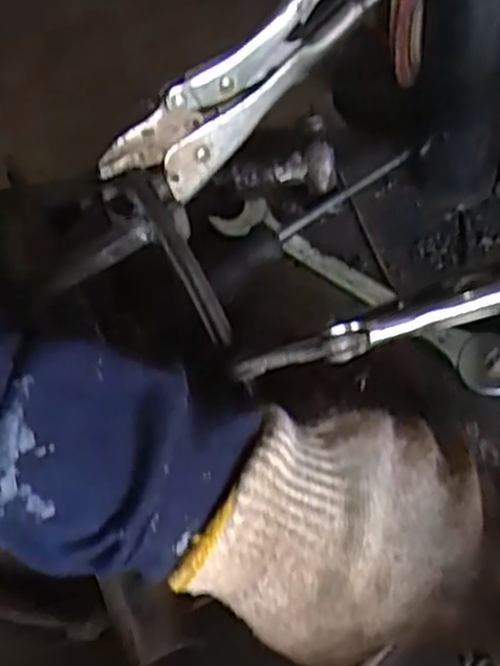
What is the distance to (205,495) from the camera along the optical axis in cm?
25.3

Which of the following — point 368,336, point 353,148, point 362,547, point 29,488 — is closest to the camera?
point 29,488

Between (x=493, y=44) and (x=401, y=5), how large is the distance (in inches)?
2.09

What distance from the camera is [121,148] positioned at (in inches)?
14.49

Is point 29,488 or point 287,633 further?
point 287,633

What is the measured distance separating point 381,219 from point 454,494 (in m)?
0.28

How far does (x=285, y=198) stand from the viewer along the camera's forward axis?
52.0cm

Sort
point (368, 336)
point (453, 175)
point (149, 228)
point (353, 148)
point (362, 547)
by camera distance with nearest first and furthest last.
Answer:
point (362, 547) < point (368, 336) < point (149, 228) < point (453, 175) < point (353, 148)

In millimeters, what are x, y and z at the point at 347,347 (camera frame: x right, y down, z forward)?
(36, 5, 292)

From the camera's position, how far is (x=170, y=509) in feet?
0.81

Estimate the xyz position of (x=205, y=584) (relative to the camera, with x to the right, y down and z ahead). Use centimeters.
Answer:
(-1.4, 8.2, 26.1)

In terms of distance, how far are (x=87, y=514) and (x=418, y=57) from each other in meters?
0.34

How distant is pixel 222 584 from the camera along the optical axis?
0.26 metres

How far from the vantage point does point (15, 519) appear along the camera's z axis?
24.2 centimetres

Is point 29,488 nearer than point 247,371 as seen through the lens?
Yes

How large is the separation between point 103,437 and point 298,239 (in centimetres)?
26.9

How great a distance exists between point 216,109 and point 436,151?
17.6 centimetres

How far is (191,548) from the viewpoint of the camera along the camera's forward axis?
25.3 centimetres

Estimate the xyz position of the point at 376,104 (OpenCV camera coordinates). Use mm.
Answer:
(100, -181, 634)

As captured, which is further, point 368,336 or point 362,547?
point 368,336

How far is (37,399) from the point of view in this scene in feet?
0.79

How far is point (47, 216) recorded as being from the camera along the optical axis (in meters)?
0.49
